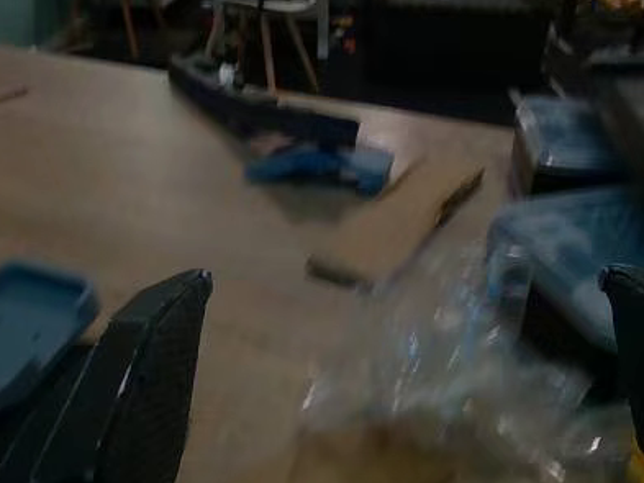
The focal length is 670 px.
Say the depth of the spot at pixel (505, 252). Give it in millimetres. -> around 270 mm
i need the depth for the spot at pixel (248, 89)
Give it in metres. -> around 0.495 m
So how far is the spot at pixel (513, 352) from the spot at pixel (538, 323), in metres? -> around 0.025 m
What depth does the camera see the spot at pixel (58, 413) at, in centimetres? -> around 7.6 cm
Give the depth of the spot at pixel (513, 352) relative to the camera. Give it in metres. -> around 0.241 m
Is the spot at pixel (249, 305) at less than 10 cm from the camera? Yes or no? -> no
